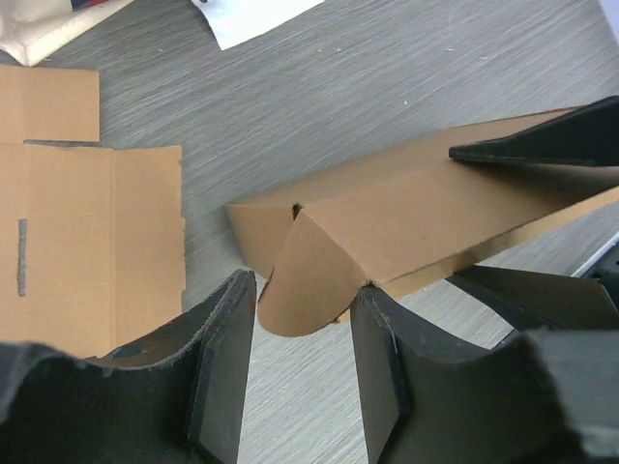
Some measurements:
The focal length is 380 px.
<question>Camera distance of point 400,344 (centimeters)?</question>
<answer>7.8 centimeters</answer>
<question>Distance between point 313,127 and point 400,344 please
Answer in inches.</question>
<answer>12.8 inches</answer>
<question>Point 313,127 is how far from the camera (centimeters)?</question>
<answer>37.7 centimeters</answer>
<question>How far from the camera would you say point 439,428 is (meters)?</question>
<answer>0.057 meters</answer>
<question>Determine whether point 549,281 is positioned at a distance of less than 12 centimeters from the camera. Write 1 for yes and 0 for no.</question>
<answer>0</answer>
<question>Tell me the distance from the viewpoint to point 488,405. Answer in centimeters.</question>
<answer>4.3 centimeters</answer>
